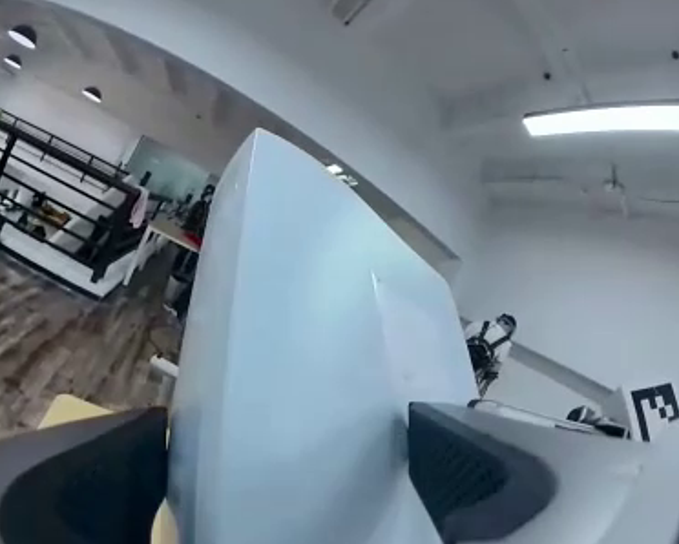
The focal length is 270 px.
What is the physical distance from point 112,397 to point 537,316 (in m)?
3.758

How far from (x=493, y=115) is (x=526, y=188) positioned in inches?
42.94

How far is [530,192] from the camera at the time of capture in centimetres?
315.3

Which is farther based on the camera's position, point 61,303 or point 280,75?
point 280,75

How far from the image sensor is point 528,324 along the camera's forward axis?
278.8 centimetres

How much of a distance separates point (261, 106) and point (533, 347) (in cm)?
355.4

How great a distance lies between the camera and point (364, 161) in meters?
2.675

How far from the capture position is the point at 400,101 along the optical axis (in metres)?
2.709

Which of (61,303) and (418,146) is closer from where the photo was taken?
(61,303)

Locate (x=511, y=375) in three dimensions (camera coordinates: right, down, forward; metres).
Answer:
(1.896, 1.092, 2.718)

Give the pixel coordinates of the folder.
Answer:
[291,473]

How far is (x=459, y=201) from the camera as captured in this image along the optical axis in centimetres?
335.6

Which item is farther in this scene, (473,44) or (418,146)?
(418,146)

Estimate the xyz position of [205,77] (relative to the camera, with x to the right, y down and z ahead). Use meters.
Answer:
(-1.106, -1.723, 1.927)

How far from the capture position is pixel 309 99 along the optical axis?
7.537 feet

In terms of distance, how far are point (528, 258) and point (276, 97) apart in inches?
127.12

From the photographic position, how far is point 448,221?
3.322 meters

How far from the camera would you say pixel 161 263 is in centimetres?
377.8
